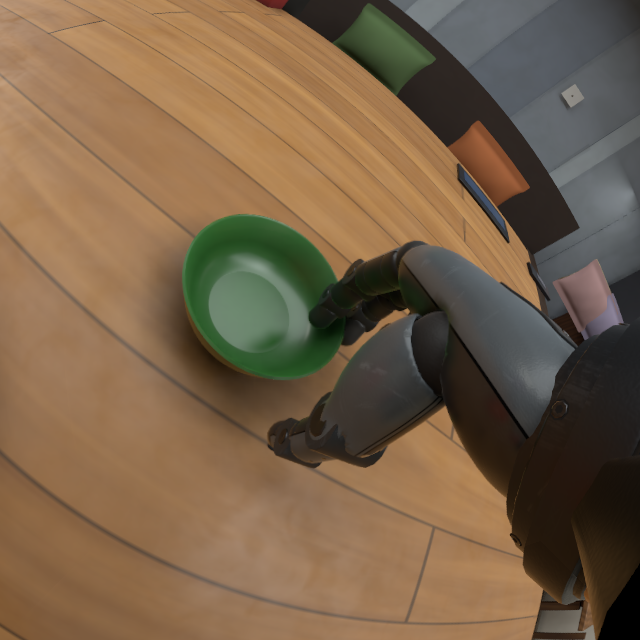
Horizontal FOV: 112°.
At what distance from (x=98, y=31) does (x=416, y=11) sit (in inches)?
109.80

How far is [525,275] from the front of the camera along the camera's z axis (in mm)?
736

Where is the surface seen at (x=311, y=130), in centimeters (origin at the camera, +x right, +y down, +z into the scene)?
(-1.1, -23.7, 36.3)

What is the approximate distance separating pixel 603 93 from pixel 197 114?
326.3 cm

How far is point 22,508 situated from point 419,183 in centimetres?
60.3

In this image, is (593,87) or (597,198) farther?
(597,198)

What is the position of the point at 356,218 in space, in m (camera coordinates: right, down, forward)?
(0.039, -0.108, 0.335)

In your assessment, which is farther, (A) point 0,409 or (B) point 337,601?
(B) point 337,601

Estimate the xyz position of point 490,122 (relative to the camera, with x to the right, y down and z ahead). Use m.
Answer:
(1.219, -1.412, 1.820)

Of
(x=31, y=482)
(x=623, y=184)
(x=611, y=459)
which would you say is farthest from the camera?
(x=623, y=184)

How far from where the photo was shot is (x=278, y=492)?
0.175 m

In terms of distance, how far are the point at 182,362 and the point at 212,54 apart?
409mm

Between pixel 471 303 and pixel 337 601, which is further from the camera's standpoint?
pixel 337 601

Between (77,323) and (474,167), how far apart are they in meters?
1.906

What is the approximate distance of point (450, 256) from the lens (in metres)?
0.105

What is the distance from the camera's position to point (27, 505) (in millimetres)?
92

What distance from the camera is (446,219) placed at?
1.655 feet

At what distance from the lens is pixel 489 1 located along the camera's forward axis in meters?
1.418

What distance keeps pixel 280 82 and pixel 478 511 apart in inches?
23.41

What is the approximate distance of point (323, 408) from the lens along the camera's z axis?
0.364 feet

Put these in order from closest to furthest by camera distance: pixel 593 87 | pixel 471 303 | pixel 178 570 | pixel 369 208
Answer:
pixel 471 303
pixel 178 570
pixel 369 208
pixel 593 87

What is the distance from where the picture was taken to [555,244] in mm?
2716

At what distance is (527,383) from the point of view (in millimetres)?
54
